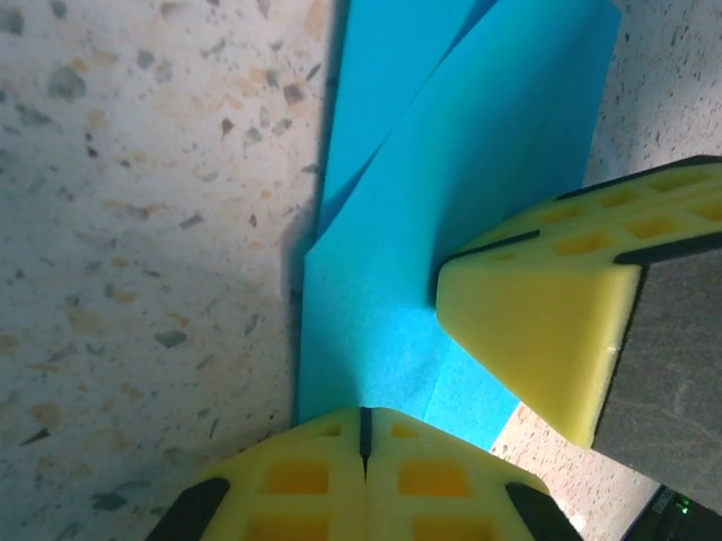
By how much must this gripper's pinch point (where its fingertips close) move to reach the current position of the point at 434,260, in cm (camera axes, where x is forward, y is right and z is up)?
(0.1, 1.5, 3.6)

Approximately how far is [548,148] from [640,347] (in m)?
0.06

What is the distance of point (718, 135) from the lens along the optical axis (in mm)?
200

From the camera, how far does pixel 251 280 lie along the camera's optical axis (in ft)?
0.23

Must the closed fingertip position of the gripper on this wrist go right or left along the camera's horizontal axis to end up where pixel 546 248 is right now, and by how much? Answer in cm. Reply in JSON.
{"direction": "right", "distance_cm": 3.4}

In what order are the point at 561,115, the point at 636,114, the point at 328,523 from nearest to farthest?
the point at 328,523 < the point at 561,115 < the point at 636,114

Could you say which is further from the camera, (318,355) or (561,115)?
(561,115)

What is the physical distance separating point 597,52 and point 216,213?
106 millimetres

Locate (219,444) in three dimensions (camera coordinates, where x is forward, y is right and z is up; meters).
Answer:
(0.075, -0.024, -0.030)

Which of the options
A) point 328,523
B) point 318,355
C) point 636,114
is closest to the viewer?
point 328,523

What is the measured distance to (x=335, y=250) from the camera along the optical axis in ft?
0.25

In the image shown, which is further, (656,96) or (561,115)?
(656,96)

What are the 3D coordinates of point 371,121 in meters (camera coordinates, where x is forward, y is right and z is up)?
(0.075, 0.002, 0.025)

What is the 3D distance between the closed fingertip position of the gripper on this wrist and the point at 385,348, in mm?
18

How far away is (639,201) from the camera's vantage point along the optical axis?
9.0 centimetres

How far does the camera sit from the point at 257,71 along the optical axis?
6.2 centimetres

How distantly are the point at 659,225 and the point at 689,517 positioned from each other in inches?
15.46

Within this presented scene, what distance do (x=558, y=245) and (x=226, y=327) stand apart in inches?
2.46

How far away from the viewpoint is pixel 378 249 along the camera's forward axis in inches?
3.28

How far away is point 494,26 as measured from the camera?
3.34 inches

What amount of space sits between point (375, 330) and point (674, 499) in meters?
0.41

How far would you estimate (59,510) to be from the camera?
6.1 cm

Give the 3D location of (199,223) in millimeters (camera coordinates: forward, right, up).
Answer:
(63, -23, 7)

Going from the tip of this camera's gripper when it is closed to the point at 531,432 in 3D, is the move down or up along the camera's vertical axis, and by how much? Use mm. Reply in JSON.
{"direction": "down", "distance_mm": 25}

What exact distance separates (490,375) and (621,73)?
0.10 meters

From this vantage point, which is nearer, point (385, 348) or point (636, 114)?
point (385, 348)

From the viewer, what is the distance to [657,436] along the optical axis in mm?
72
